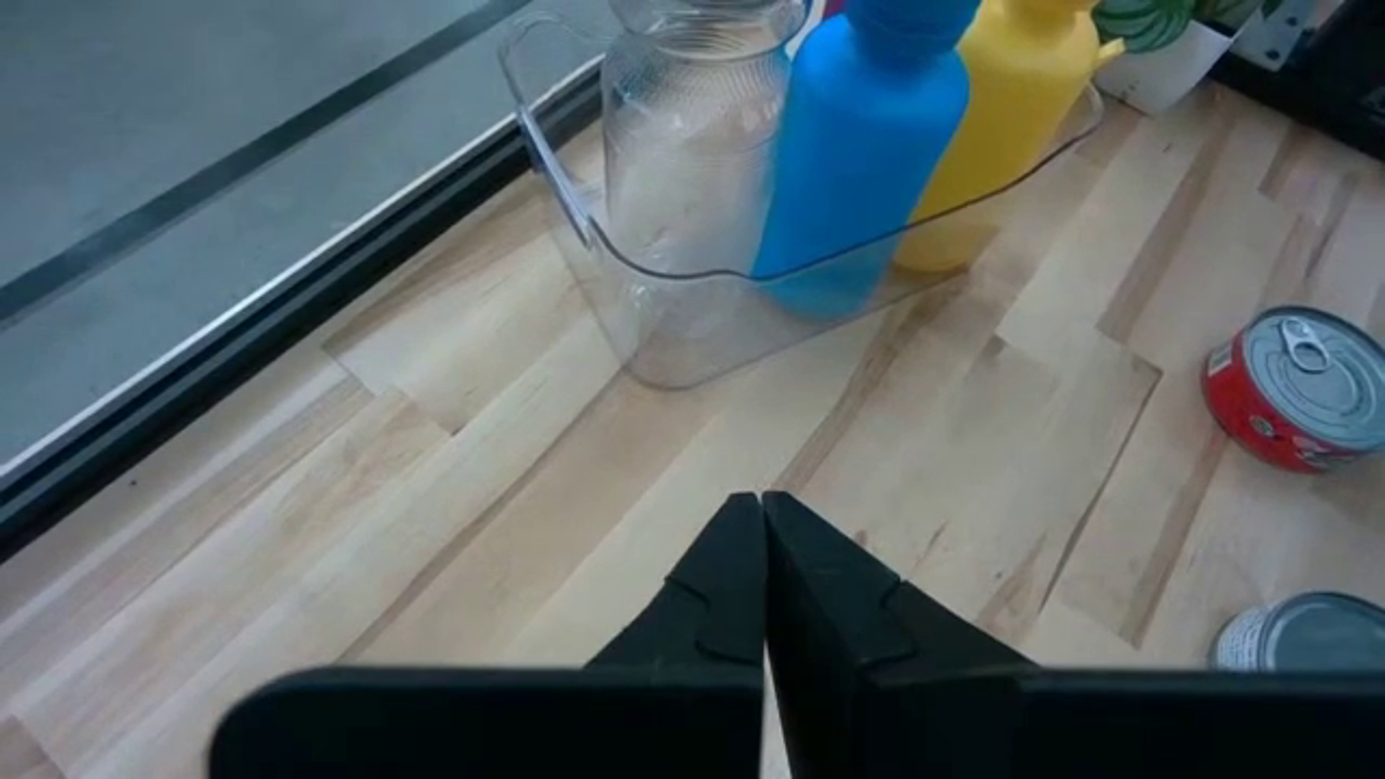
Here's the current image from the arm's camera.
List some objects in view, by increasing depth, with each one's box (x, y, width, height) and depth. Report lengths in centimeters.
clear ribbed pitcher: [602, 0, 205, 273]; 23.0 cm
blue bottle: [751, 0, 227, 318]; 26.3 cm
yellow bottle: [896, 0, 227, 270]; 28.5 cm
red tin can: [1201, 307, 184, 167]; 35.1 cm
clear plastic bin: [500, 13, 602, 377]; 37.2 cm

